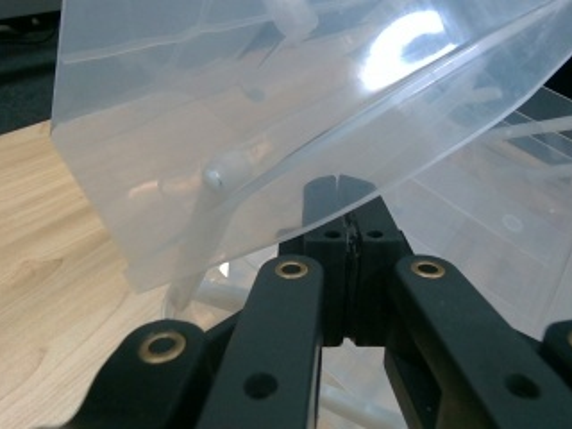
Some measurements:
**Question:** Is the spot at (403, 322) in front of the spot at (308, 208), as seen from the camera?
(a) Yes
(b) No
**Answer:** a

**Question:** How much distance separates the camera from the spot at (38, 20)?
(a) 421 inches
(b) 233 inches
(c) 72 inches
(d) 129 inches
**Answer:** c

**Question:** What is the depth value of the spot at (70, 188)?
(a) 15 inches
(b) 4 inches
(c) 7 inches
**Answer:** a

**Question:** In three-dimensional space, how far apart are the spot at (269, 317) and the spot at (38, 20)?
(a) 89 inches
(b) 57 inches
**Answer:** a

